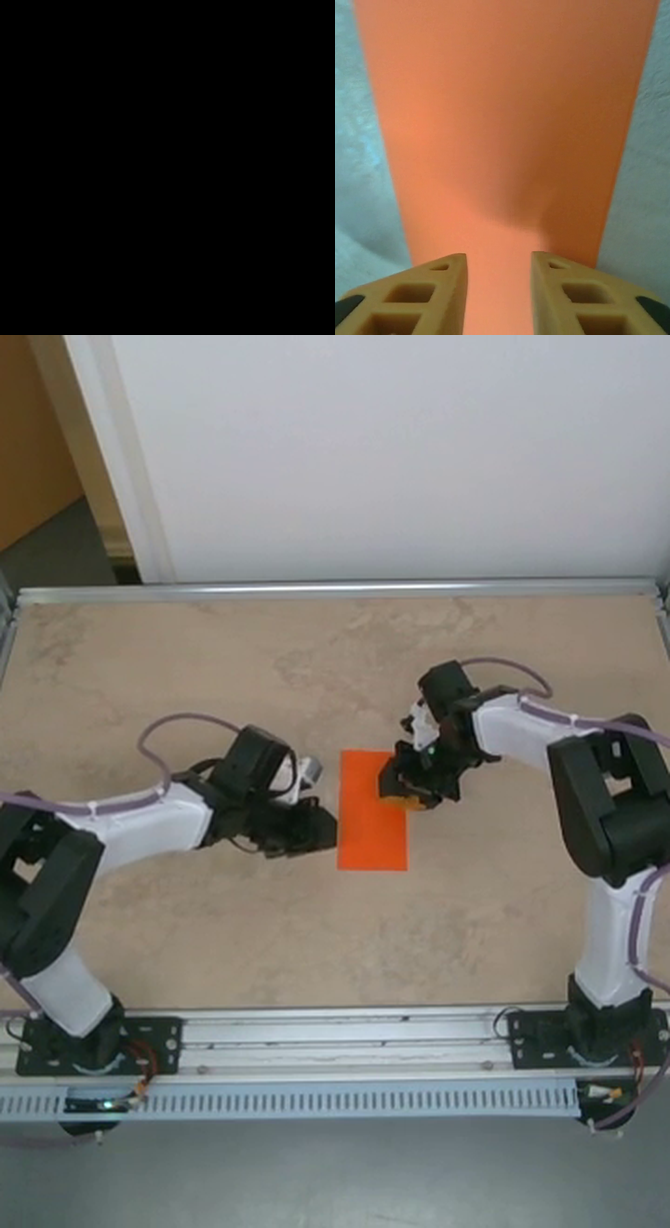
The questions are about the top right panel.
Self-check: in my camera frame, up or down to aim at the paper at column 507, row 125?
Up

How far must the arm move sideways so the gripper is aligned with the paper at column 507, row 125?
0.2cm to the right

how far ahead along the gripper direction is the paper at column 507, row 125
1.2cm

